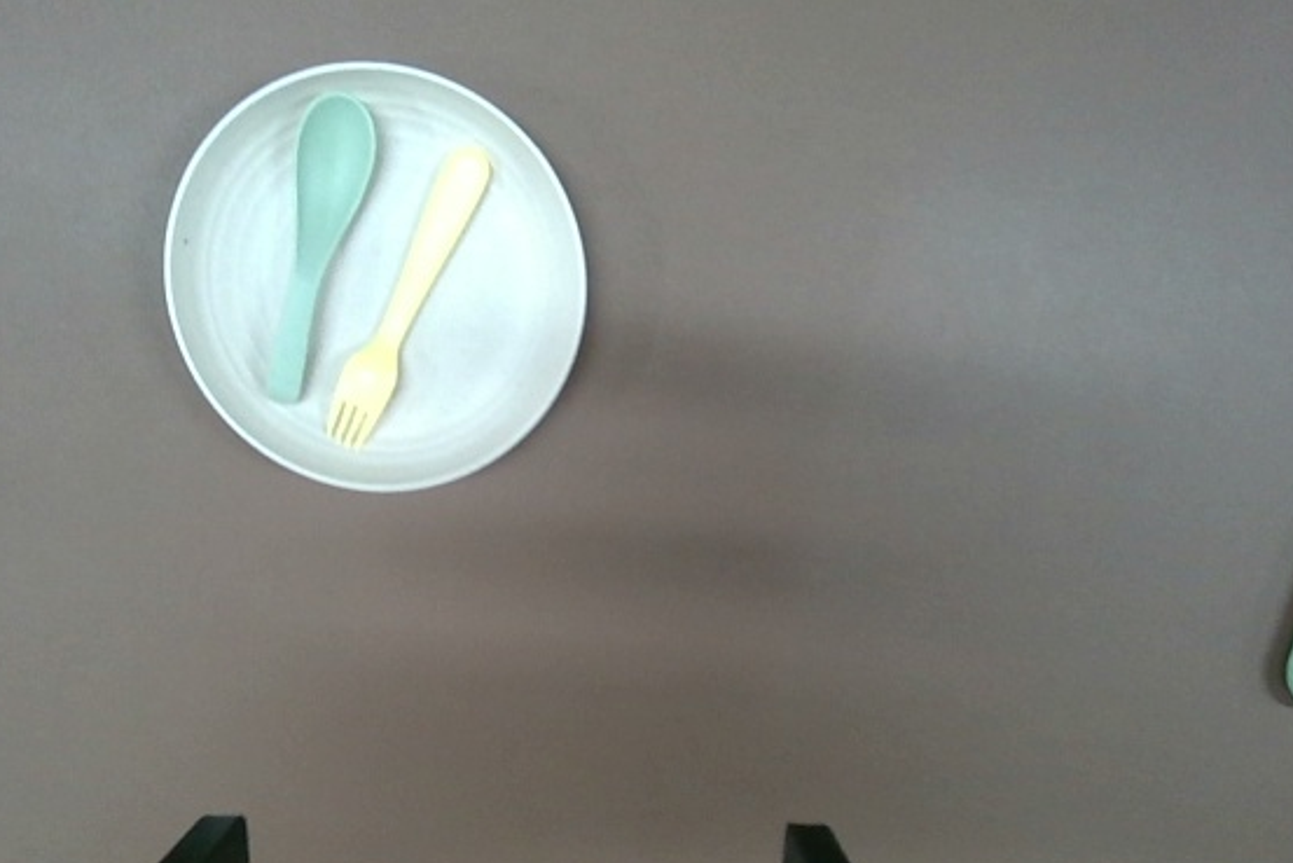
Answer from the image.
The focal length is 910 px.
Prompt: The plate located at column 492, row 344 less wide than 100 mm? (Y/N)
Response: N

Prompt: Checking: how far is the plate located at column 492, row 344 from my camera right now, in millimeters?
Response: Around 469 mm.

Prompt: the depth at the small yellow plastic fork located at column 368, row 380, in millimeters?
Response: It's about 460 mm away.

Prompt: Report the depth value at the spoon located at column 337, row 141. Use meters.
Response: About 0.423 m.

